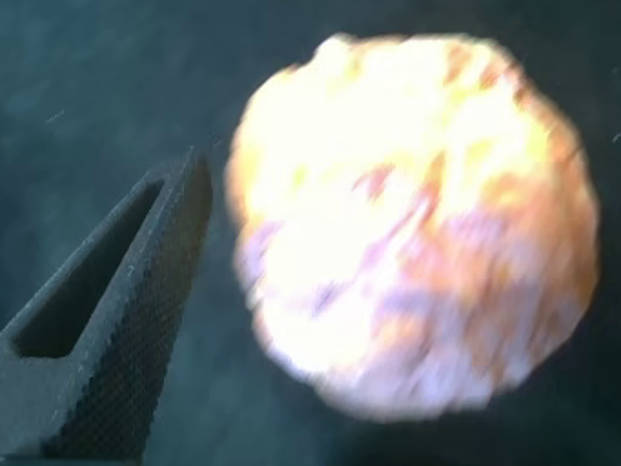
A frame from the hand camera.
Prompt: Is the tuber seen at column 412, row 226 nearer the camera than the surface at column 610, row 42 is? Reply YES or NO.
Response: YES

